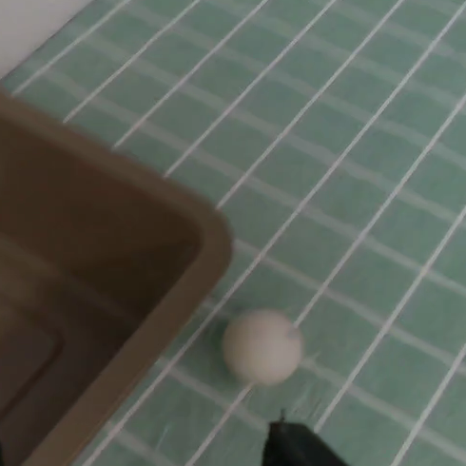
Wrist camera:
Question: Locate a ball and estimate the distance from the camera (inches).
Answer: (261, 346), 17.0 inches

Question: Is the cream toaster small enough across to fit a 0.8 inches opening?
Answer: I can't find the cream toaster in this picture.

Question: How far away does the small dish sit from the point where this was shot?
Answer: The camera can't see the small dish from here.

